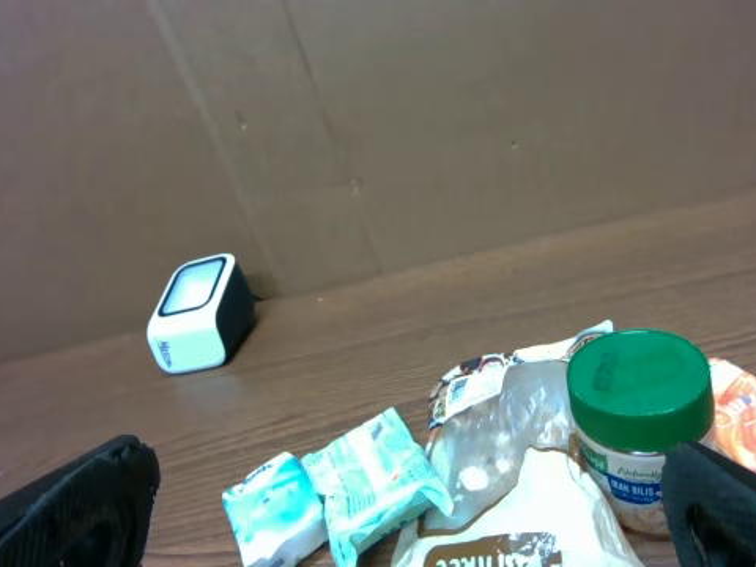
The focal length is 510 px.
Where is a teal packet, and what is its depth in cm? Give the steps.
Pixel: (377, 481)
Edges: (324, 513), (426, 456)
Span in pixels = √((426 - 324)² + (513 - 456)²) = 117 px
Real span ≈ 6.8 cm
Depth = focal length · real span / span in pixels = 510 · 6.8 / 117 = 29.6 cm
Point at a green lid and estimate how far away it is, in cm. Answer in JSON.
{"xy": [638, 370], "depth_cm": 24.3}
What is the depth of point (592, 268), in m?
0.505
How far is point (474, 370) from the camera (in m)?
0.375
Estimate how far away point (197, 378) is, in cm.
55.2
